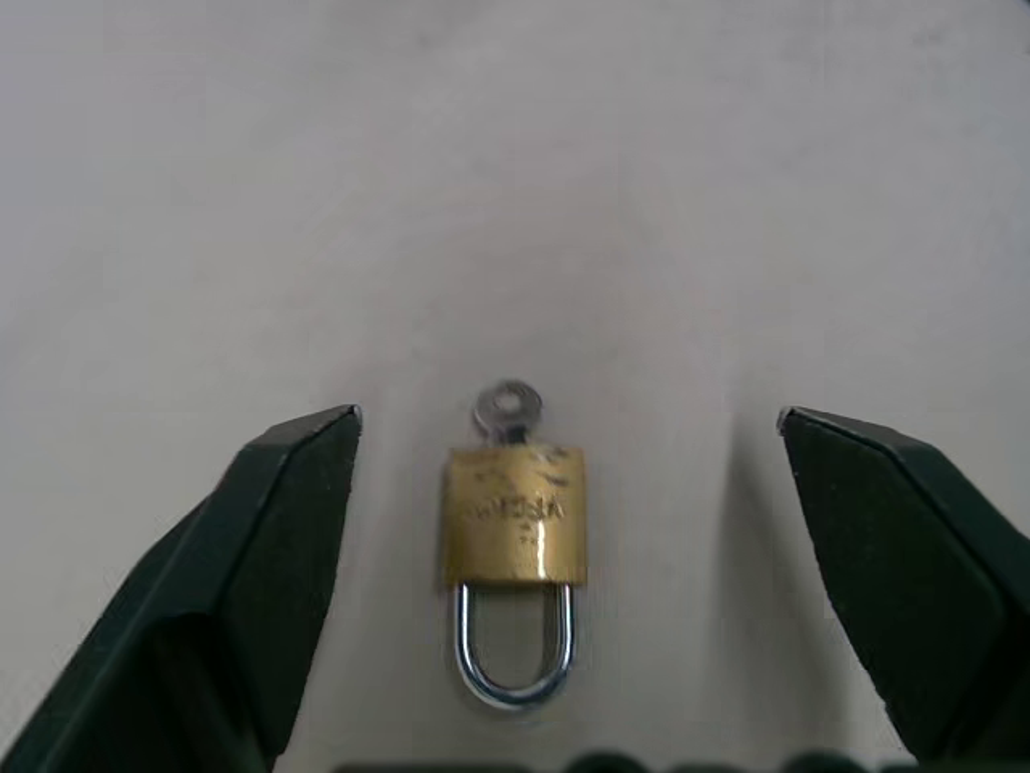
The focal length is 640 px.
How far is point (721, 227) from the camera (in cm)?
13.0
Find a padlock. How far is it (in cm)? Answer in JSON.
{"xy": [512, 491], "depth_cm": 9.7}
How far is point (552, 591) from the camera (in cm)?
10.2
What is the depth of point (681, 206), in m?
0.133
